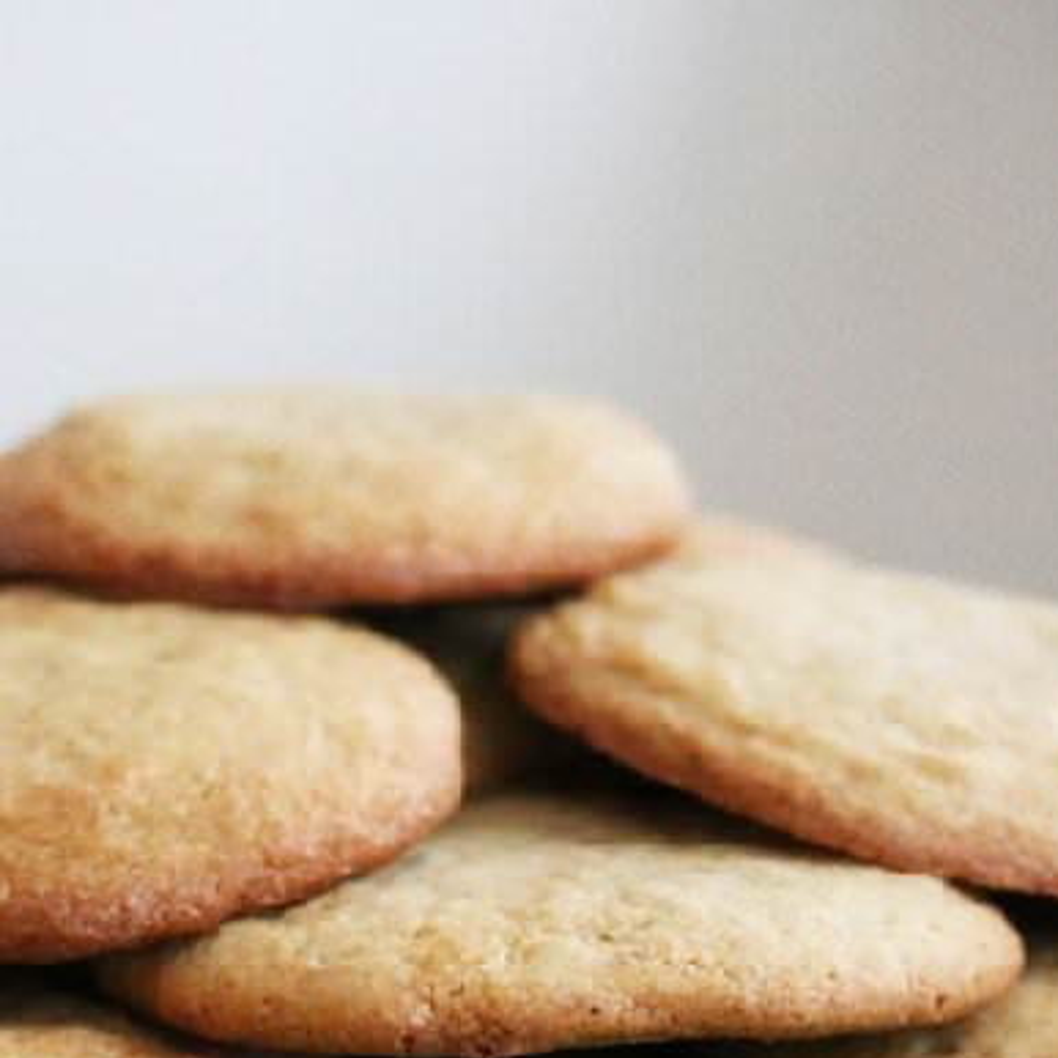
Physically, the round cookie at 585,944 is about seven centimetres in length.
The camera is separated from the round cookie at 585,944 by twenty-nine centimetres.
